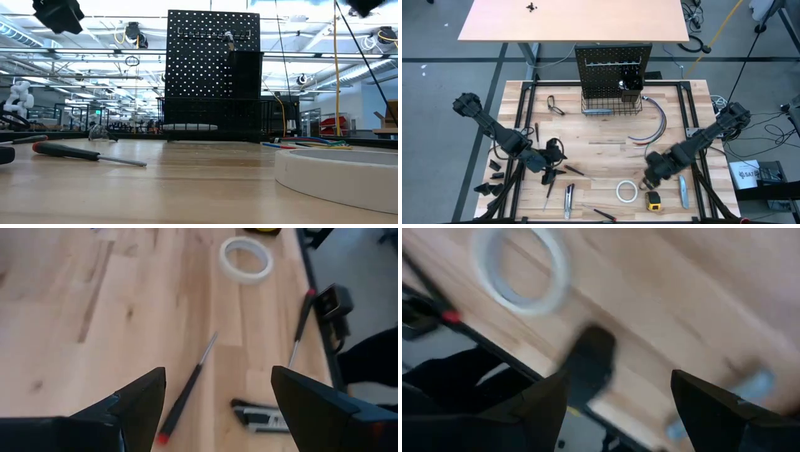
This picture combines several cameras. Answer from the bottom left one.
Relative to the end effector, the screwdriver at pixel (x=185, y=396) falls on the left.
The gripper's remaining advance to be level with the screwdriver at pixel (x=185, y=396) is 12 centimeters.
